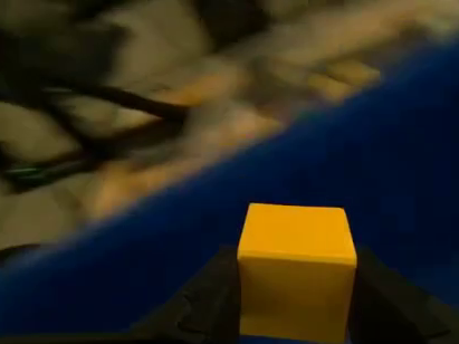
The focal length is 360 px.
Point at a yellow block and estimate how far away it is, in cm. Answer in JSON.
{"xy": [295, 250], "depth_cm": 9.0}
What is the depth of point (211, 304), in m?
0.070
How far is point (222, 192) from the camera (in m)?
0.213
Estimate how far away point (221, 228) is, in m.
0.232
